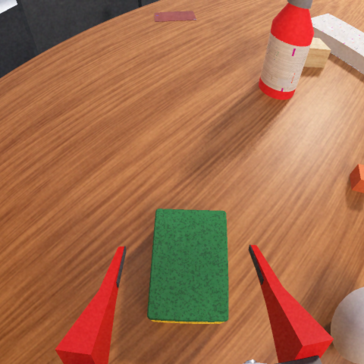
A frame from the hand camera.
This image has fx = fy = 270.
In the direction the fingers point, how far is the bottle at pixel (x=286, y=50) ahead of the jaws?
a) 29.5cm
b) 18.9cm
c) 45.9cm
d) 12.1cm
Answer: b
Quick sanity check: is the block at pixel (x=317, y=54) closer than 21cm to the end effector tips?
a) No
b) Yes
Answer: a
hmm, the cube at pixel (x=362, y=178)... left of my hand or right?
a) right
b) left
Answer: a
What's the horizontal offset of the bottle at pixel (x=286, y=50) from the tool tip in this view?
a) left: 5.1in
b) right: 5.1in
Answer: b
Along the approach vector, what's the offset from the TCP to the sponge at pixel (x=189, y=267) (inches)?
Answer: 0.7in.
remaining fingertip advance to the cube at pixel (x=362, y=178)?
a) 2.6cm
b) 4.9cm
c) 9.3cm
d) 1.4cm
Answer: c
